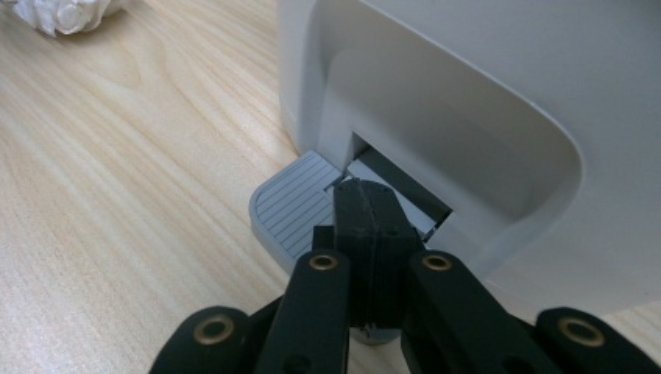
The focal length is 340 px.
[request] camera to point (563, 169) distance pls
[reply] 6.2 cm.
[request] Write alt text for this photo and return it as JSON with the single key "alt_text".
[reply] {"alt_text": "A black gripper reaches toward a grey ridged pedal at the base of a pale plastic object on a light wood-grain surface."}
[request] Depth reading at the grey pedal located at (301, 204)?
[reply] 11.4 cm.
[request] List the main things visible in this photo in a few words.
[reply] black gripper, pale plastic body, grey ridged pedal, crumpled white item, wood-grain surface
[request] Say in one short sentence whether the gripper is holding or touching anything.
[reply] The gripper's fingers are closed in front of the grey ridged pedal and don't appear to hold anything, though whether they touch it is unclear.
